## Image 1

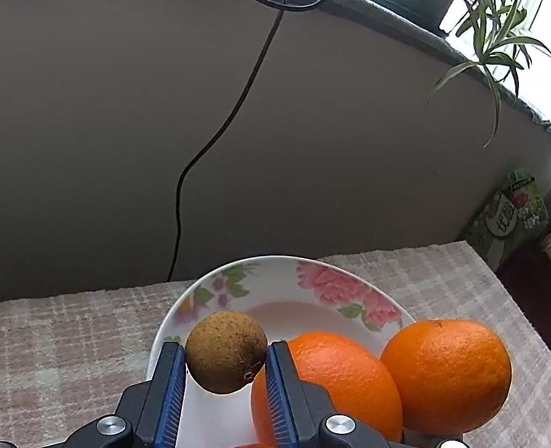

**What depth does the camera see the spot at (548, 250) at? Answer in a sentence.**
The spot at (548, 250) has a depth from the camera of 659 millimeters.

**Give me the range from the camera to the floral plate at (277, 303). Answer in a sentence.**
The depth of the floral plate at (277, 303) is 220 millimeters.

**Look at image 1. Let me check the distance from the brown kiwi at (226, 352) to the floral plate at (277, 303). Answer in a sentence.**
The vector from the brown kiwi at (226, 352) to the floral plate at (277, 303) has a length of 110 millimeters.

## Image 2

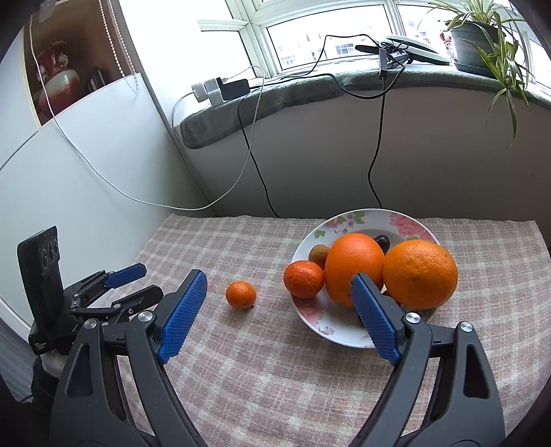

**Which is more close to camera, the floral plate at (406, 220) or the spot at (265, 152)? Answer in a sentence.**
Between the floral plate at (406, 220) and the spot at (265, 152), the lens is nearest to the floral plate at (406, 220).

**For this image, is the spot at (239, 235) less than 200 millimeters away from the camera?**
no

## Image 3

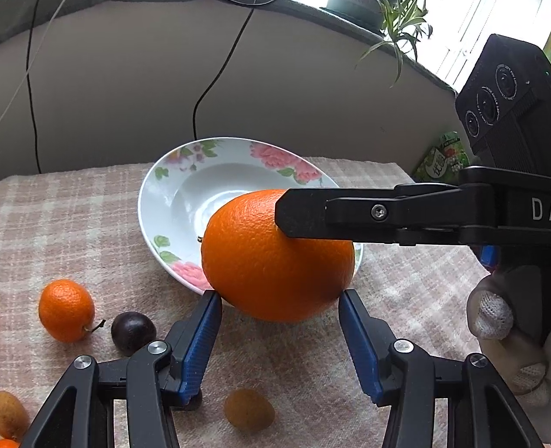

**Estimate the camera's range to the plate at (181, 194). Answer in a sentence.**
The plate at (181, 194) appears at a camera distance of 206 millimeters.

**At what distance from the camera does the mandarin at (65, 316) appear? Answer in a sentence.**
The mandarin at (65, 316) appears at a camera distance of 103 millimeters.

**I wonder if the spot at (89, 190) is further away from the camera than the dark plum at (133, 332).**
yes

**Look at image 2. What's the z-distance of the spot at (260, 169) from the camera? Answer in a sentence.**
Relative to the camera, the spot at (260, 169) sits at a depth of 468 millimeters.

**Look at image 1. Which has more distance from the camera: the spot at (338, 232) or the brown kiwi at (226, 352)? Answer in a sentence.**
Checking the brown kiwi at (226, 352) against the spot at (338, 232), the farther from the camera turns out to be the spot at (338, 232).

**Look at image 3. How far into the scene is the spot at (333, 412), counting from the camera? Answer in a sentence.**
Measured from the camera, the spot at (333, 412) is 137 millimeters away.

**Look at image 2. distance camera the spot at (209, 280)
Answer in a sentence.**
The spot at (209, 280) has a depth from the camera of 308 millimeters.

